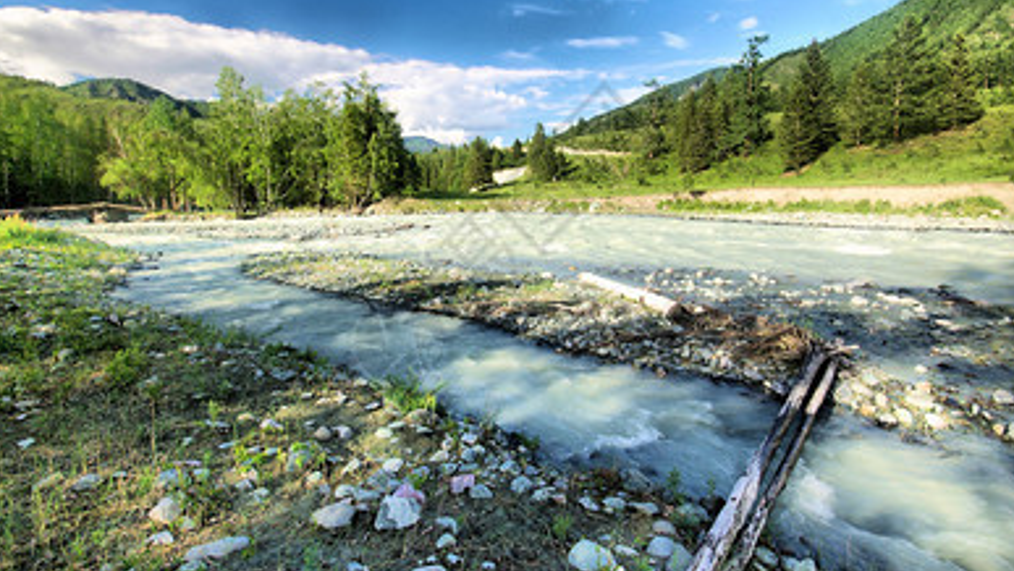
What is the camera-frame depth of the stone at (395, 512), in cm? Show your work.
Opposite edges: (377, 512), (421, 512)
True size across the view ~ 31.5 cm
Size in the image = 421 - 377 = 44 px
Focal length ~ 410 px
Depth = focal length * true size / size in the image = 410 * 31.5 / 44 = 293.5 cm
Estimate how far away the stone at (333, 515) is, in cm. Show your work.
Opposite edges: (310, 519), (355, 511)
True size across the view ~ 32.2 cm
Size in the image = sqrt((355 - 310)**2 + (519 - 511)**2) = 46 px
Depth = focal length * true size / size in the image = 410 * 32.2 / 46 = 287.0 cm
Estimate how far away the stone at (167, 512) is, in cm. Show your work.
Opposite edges: (148, 511), (182, 511)
True size across the view ~ 22.5 cm
Size in the image = 182 - 148 = 34 px
Depth = focal length * true size / size in the image = 410 * 22.5 / 34 = 271.3 cm
